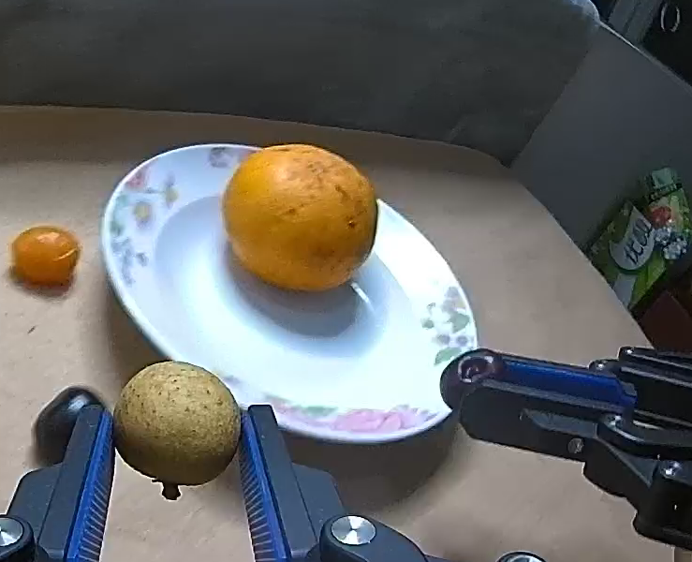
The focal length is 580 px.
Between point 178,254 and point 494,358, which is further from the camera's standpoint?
point 178,254

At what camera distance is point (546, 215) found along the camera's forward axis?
50.5cm

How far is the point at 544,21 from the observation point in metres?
0.426

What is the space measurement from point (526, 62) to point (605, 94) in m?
0.167

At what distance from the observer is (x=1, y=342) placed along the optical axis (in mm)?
183

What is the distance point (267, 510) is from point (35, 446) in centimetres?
12.0

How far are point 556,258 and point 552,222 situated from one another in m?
0.060

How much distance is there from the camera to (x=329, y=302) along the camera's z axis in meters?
0.282

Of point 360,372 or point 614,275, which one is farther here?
point 614,275

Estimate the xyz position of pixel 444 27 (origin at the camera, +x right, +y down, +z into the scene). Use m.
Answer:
(0.080, -0.177, 0.383)

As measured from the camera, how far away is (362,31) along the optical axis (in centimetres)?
35.0

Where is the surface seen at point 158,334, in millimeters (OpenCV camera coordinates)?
(-62, 18, 185)

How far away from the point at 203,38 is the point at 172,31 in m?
0.020

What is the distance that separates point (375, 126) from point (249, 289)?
21.1 cm

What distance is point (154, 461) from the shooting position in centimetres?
10.5

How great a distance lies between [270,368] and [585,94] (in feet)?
1.548

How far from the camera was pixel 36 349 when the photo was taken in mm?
189

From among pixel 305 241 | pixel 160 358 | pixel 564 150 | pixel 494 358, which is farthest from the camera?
pixel 564 150

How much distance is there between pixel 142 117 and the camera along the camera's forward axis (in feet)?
0.979

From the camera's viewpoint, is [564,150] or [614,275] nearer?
[564,150]

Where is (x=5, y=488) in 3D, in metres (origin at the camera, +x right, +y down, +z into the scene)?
(-0.103, 0.067, 0.149)

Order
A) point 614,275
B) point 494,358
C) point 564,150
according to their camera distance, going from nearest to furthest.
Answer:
point 494,358 → point 564,150 → point 614,275

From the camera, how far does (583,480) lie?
282mm
